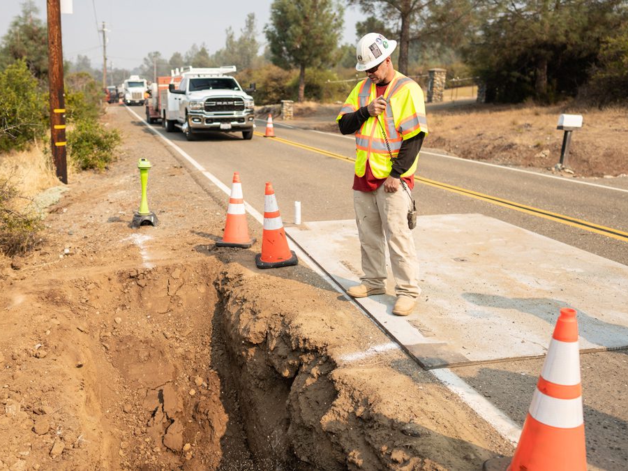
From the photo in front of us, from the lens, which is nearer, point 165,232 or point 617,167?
point 165,232

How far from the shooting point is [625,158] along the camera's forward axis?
47.7 ft

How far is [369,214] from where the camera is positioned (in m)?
5.19

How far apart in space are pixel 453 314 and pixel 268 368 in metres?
1.50

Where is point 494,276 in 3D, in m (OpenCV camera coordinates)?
(1.67, 0.38, 5.95)

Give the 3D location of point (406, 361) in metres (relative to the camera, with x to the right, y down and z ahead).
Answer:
(0.61, 0.83, 4.20)

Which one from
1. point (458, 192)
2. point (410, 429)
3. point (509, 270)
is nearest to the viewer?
point (410, 429)

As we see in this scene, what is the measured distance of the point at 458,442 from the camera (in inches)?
128

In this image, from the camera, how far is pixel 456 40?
96.4 feet

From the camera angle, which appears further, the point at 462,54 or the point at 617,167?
the point at 462,54

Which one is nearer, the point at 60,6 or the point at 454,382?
the point at 454,382

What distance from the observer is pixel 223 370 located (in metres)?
5.56

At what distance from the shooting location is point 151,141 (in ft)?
65.1

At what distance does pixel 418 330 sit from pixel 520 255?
2.52m

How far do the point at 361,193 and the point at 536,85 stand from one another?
26685 millimetres

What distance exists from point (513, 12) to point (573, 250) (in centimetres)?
2329

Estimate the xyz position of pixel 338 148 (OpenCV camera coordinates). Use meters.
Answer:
(0.70, -2.48, 18.17)

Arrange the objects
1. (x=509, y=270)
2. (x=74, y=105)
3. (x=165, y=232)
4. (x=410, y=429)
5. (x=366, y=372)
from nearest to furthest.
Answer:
(x=410, y=429), (x=366, y=372), (x=509, y=270), (x=165, y=232), (x=74, y=105)

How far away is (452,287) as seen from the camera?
18.5 feet

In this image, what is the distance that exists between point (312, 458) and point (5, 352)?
251 centimetres

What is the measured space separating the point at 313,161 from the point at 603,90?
15154 millimetres

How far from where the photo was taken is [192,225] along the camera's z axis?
8.17m

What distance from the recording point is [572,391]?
283cm
